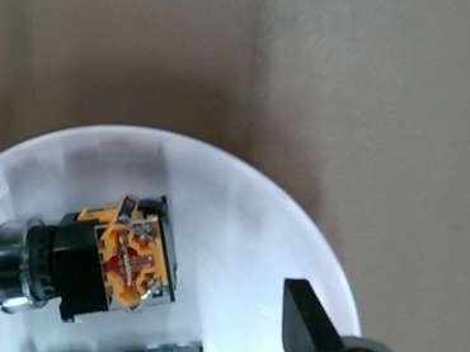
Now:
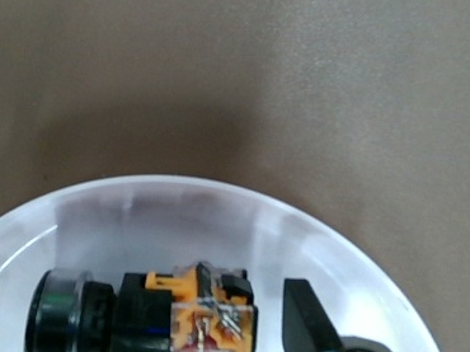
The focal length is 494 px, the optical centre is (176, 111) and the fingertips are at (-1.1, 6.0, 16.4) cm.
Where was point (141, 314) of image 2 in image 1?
[76, 240]
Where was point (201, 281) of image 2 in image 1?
[124, 209]
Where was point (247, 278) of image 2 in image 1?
[165, 202]
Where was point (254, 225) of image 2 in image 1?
[165, 158]
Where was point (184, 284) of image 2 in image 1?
[109, 212]
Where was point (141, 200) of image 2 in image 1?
[71, 152]
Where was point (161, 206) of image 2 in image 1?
[88, 155]
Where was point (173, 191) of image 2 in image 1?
[93, 140]
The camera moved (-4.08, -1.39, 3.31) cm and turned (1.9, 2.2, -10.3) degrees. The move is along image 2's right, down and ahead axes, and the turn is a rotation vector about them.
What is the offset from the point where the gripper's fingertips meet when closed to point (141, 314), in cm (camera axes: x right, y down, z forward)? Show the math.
Same point in image 1: (76, 240)
Lens distortion: small
Corrected for the turn = (76, 240) rotated by (-1.9, -2.2, 10.3) degrees = (32, 237)
Parallax in x = 32 - 141 = -109 px
Pixels from centre = 32 - 176 = -144 px
Depth = (focal length * move right - pixels from centre * move ahead) / parallax = (494 * (-4.08) - (-144) * 3.31) / (-109) = (-2015.52 - (-476.64)) / (-109) = -1538.88 / (-109) = 14.1 cm
Right of the camera = (x - centre x) * depth / focal length = (141 - 176) * 14.1 / 494 = -1.0 cm
Down from the camera = (y - centre y) * depth / focal length = (314 - 111) * 14.1 / 494 = 5.8 cm
From the fingertips = (right, down, depth) - fingertips = (-1.0, 5.8, 14.1) - (-1.1, 6.0, 16.4) = (0.1, -0.2, -2.3) cm
Between the fingers? yes
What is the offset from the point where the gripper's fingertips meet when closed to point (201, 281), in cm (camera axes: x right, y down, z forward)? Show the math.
Same point in image 1: (124, 209)
Lens distortion: small
Corrected for the turn = (124, 209) rotated by (-1.9, -2.2, 10.3) degrees = (86, 214)
Parallax in x = 86 - 201 = -115 px
Pixels from centre = 86 - 176 = -90 px
Depth = (focal length * move right - pixels from centre * move ahead) / parallax = (494 * (-4.08) - (-90) * 3.31) / (-115) = (-2015.52 - (-297.9)) / (-115) = -1717.62 / (-115) = 14.9 cm
Right of the camera = (x - centre x) * depth / focal length = (201 - 176) * 14.9 / 494 = 0.8 cm
Down from the camera = (y - centre y) * depth / focal length = (281 - 111) * 14.9 / 494 = 5.1 cm
From the fingertips = (right, down, depth) - fingertips = (0.8, 5.1, 14.9) - (-1.1, 6.0, 16.4) = (1.9, -0.9, -1.5) cm
Between the fingers? yes
